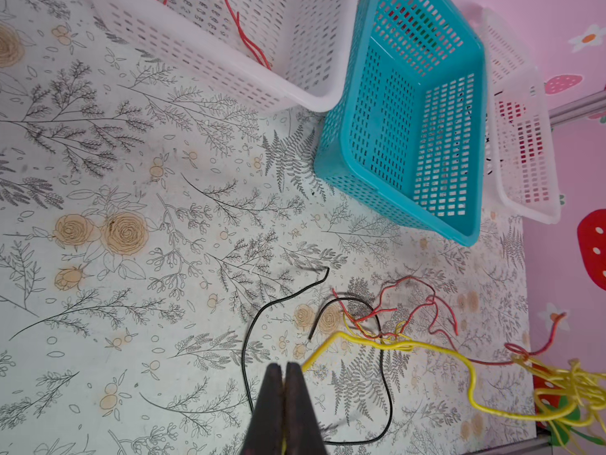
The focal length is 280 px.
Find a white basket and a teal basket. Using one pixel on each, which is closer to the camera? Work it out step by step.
White basket: pixel (520, 157), depth: about 61.6 cm
Teal basket: pixel (399, 153), depth: about 48.9 cm
Compare the depths: 48.9 < 61.6
Closer: teal basket
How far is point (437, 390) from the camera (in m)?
0.462
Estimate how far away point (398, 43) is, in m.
0.490
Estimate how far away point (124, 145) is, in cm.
27.7
